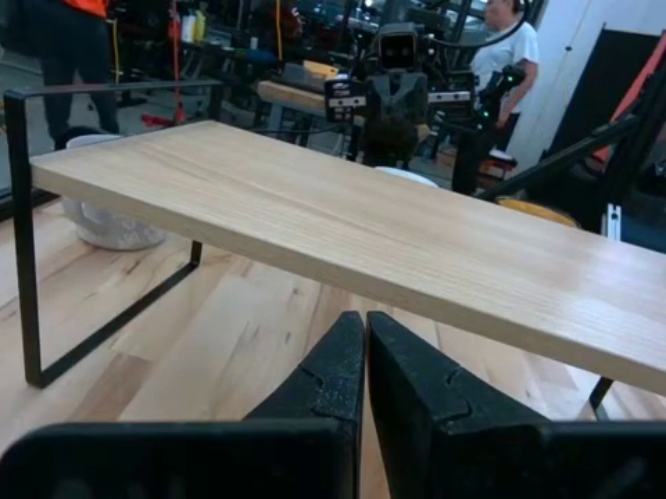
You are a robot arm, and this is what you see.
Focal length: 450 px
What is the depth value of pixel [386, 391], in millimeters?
83 mm.

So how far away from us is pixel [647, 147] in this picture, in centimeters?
66.7 cm.

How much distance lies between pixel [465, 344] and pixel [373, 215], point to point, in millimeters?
245 mm.

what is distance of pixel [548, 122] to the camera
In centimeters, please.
325.5 cm.

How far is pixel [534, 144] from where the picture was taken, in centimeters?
332.1 cm.

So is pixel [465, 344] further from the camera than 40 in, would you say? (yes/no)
No.

